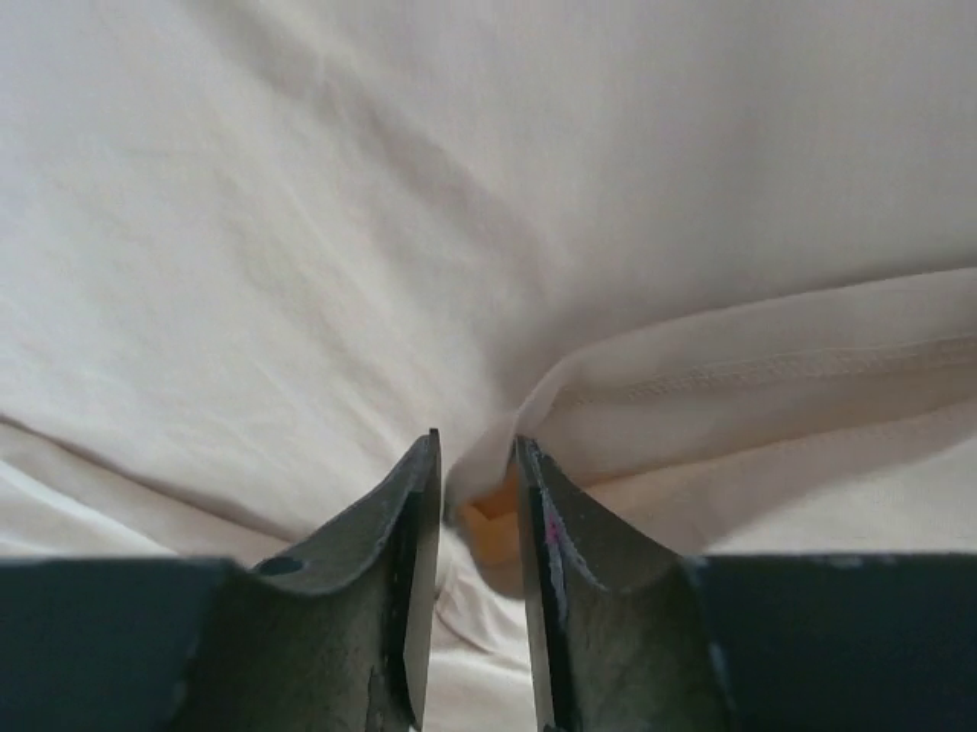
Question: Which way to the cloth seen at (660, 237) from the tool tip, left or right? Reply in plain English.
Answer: In this image, the cloth seen at (660, 237) sits on the gripper's right.

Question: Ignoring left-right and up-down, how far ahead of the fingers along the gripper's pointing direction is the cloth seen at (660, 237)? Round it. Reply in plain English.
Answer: Along the tool axis, the cloth seen at (660, 237) sits beyond the tool tip by 3 centimeters.

